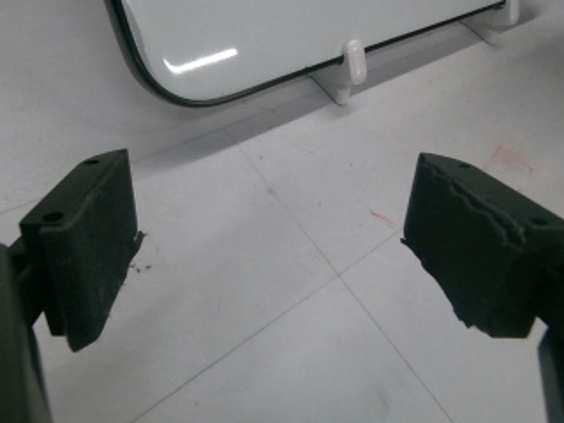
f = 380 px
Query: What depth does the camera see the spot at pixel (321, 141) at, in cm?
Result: About 20.8 centimetres.
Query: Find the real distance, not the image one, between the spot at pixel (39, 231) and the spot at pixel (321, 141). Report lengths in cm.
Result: About 16.2 centimetres apart.
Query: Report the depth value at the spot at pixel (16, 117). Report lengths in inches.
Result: About 6.3 inches from the camera.
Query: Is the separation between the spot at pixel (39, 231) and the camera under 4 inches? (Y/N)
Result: Y.
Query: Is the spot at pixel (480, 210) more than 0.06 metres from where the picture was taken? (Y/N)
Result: Y.
